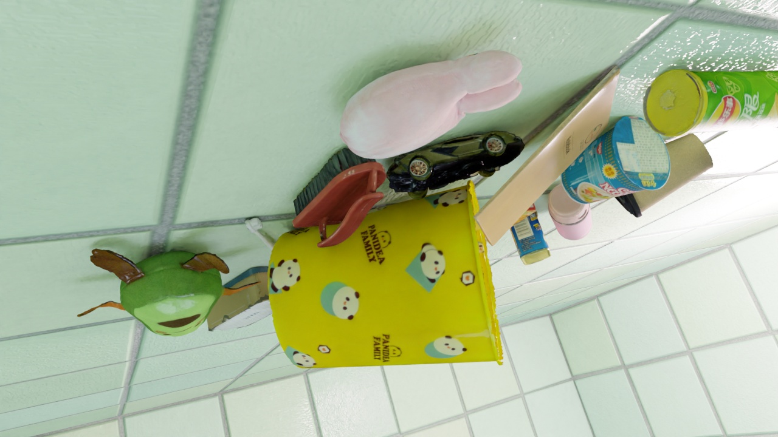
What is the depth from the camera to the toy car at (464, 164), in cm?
62.4
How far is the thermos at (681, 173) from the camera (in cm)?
83.5
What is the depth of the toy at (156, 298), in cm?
72.3
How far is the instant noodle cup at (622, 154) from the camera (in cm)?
73.2
